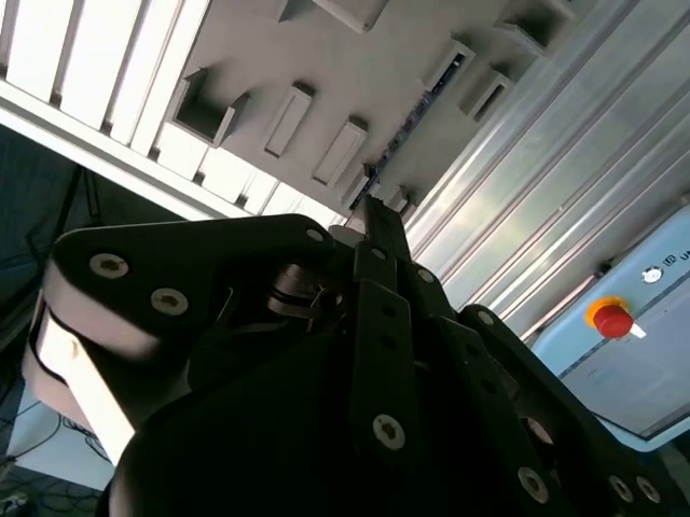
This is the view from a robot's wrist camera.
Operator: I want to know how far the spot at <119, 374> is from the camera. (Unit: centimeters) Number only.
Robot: 7.3
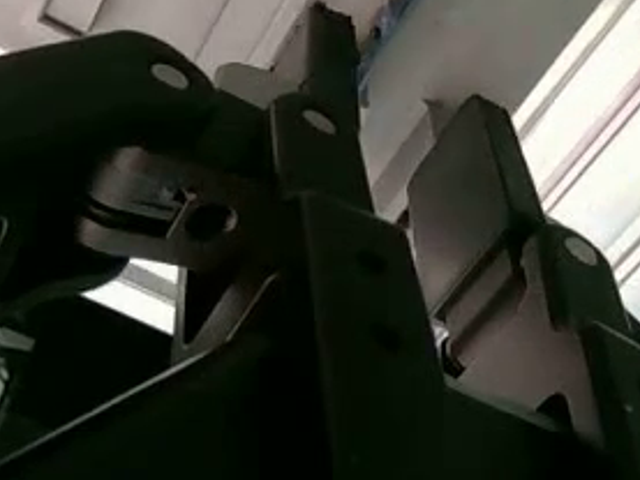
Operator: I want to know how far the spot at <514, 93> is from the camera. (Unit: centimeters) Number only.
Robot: 26.8
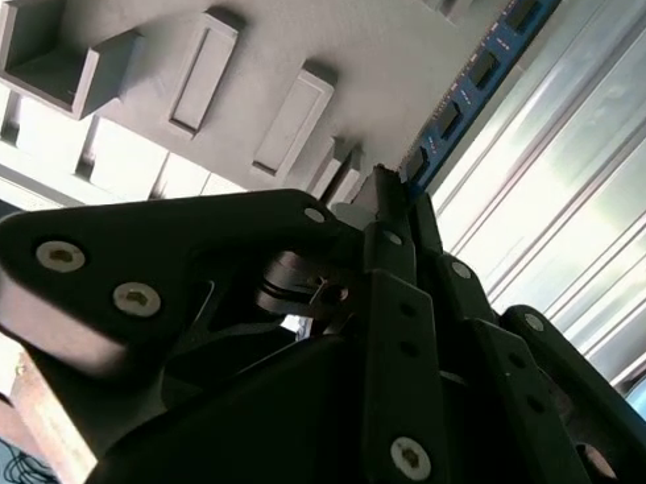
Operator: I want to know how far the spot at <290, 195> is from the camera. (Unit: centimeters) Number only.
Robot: 12.1
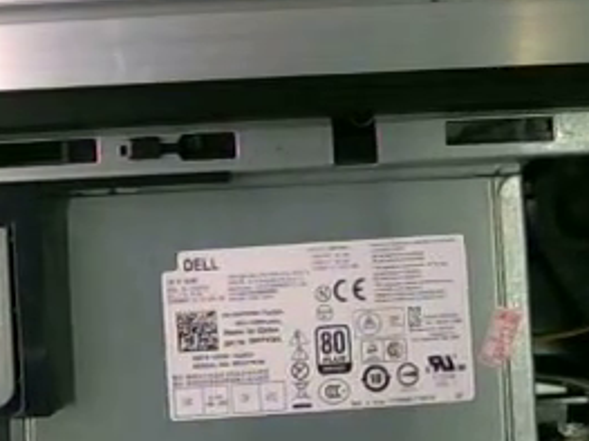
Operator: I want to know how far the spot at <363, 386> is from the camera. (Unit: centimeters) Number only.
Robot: 22.6
